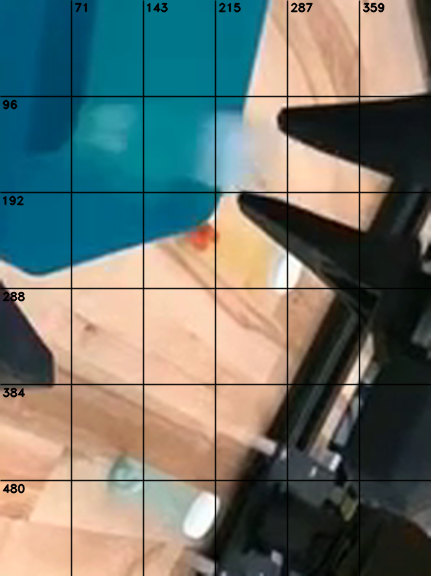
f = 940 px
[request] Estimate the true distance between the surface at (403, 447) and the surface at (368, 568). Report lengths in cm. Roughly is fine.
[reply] 40 centimeters
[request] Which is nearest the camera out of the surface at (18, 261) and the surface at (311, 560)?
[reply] the surface at (18, 261)
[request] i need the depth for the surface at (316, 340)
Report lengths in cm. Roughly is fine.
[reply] 79 centimeters
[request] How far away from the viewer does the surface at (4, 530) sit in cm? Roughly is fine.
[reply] 47 centimeters
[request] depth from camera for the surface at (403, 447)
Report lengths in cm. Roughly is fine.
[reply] 29 centimeters
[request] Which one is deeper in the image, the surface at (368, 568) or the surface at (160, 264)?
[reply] the surface at (368, 568)
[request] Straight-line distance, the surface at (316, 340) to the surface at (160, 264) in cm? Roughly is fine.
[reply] 30 centimeters
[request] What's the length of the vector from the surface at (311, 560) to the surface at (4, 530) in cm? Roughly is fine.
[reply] 33 centimeters
